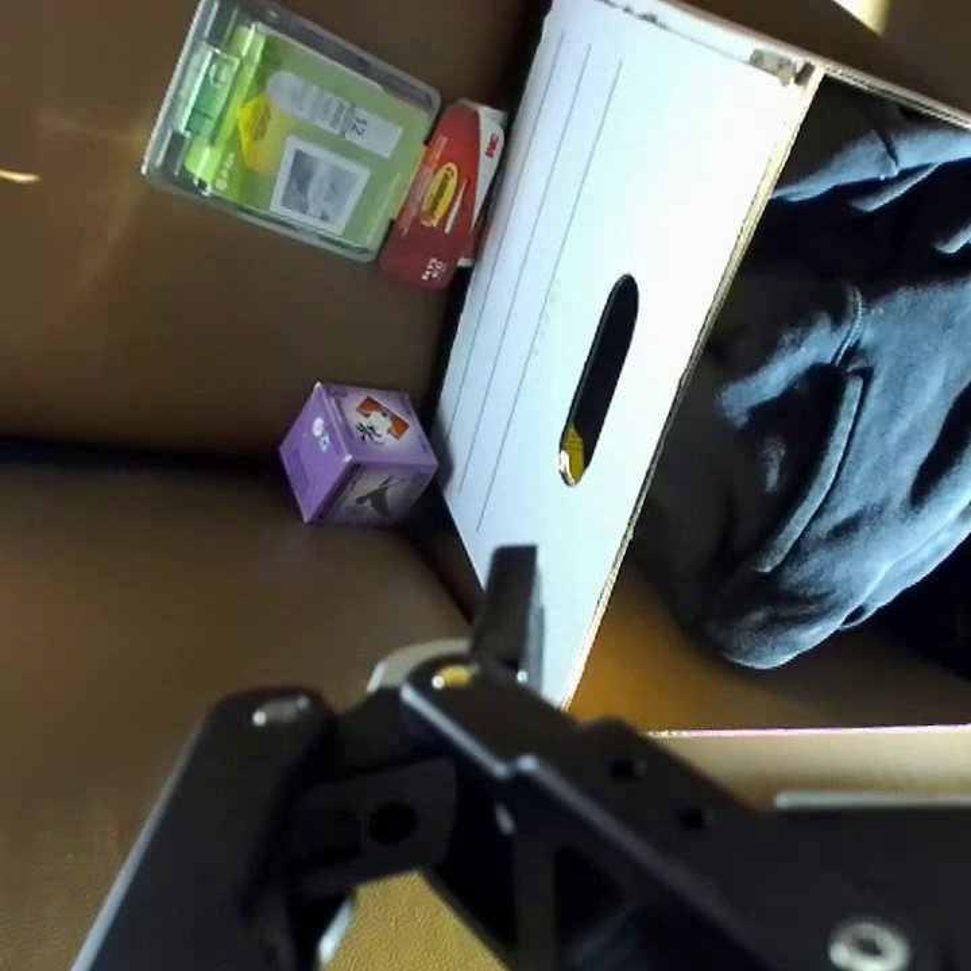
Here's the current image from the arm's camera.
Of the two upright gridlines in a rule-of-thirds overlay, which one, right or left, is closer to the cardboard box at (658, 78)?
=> right
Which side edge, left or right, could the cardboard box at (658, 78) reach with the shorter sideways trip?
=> right
